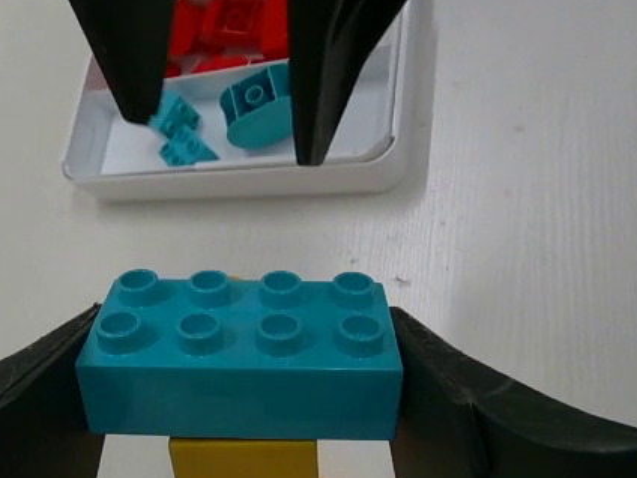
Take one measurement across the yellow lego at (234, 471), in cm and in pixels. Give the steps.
Physical span ≈ 3.2 cm
Opposite edges: (173, 471), (317, 471)
Span in pixels = 317 − 173 = 144 px
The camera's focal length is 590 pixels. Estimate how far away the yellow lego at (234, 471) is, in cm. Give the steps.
Distance = focal length × physical span ÷ span in pixels = 590 × 3.2 ÷ 144 = 13.1 cm
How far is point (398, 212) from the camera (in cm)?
38.2
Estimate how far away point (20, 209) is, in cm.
53.7
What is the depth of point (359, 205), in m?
0.396
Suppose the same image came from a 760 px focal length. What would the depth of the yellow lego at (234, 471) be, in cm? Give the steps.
Distance = focal length × physical span ÷ span in pixels = 760 × 3.2 ÷ 144 = 16.9 cm
